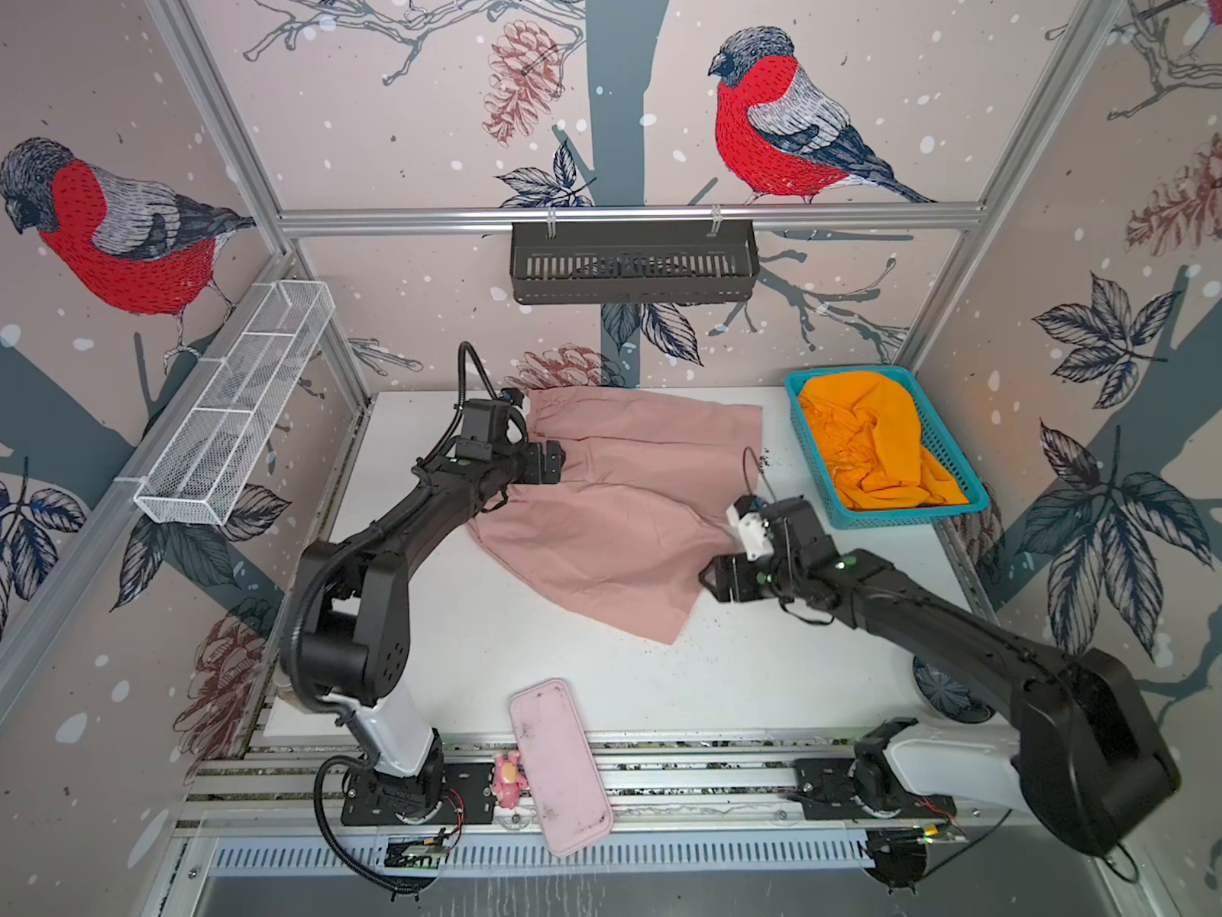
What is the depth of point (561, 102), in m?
0.834
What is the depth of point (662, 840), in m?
0.714
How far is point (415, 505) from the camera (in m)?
0.592
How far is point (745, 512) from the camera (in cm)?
79.5
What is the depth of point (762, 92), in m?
0.833
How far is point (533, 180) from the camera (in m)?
0.922
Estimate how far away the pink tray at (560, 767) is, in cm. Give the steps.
Opposite edges: (525, 777), (595, 757)
Physical size ≈ 9.6 cm
Size in pixels = √((595 − 525)² + (777 − 757)²) = 73 px
Focal length ≈ 560 px
Distance = focal length × physical size ÷ size in pixels = 560 × 9.6 ÷ 73 = 73.6 cm
